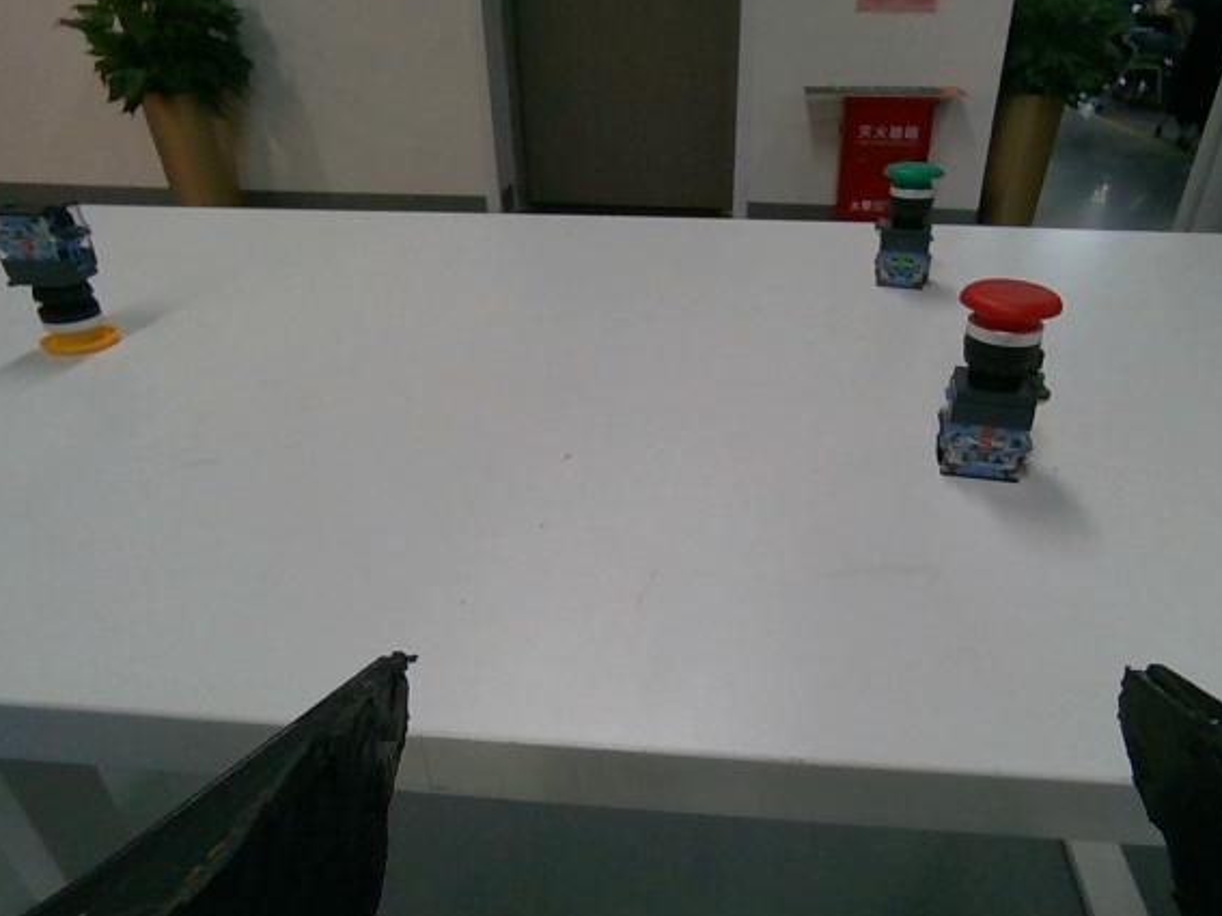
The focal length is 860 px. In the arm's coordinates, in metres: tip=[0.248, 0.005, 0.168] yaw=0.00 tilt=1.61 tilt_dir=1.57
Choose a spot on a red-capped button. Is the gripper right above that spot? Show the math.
Red-capped button: pixel (1009, 304)
Going straight down, the gripper lands: below the picture
Error right in the picture ≈ 0.118 m
Error up in the picture ≈ 0.251 m
Picture right, in the arm's axes = (cos(yaw), sin(yaw)) = (cos(0.00), sin(0.00)) = (1.000, 0.000)
Picture up, in the arm's axes = (-sin(yaw), cos(yaw)) = (0.000, 1.000)
Move = error right × picture right + error up × picture up = 0.118 × (1.000, 0.000) + 0.251 × (0.000, 1.000) = (0.118, 0.251) m
Goal = tip + move = (0.248, 0.005) + (0.118, 0.251) = (0.366, 0.256) m
Length of the move = √(0.118² + 0.251²) = 0.277 m
Lined up (within 0.02 m)? 0.277 ≥ 0.02, so no
